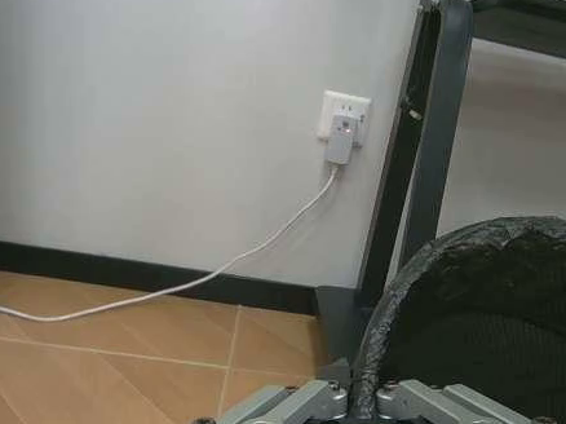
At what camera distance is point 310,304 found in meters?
1.006

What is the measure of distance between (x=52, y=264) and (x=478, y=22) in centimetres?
83.9

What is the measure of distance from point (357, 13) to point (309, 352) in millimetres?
586

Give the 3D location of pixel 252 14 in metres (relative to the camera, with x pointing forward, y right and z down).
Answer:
(0.885, -0.048, -0.326)

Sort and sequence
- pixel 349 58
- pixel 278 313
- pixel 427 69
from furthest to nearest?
pixel 278 313 > pixel 349 58 > pixel 427 69

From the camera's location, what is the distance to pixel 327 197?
37.88 inches

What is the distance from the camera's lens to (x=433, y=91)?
65.0cm

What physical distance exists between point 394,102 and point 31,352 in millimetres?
710

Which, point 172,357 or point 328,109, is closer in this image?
point 172,357

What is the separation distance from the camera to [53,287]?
96.0 centimetres

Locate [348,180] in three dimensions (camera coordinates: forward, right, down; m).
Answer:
(0.953, 0.122, -0.058)

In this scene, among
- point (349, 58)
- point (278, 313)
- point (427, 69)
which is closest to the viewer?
point (427, 69)

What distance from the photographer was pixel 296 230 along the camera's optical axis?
978 mm

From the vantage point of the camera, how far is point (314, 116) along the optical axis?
926 mm

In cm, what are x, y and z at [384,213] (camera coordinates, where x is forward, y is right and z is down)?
(82.4, 16.6, 0.3)

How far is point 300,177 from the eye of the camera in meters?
0.953

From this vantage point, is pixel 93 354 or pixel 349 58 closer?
pixel 93 354

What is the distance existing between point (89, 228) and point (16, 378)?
0.345 m

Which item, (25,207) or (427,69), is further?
(25,207)

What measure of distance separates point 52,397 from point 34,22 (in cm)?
60.2

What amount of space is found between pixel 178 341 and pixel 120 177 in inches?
12.63

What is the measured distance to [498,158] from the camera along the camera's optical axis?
3.071 ft

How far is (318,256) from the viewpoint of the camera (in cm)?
99.0
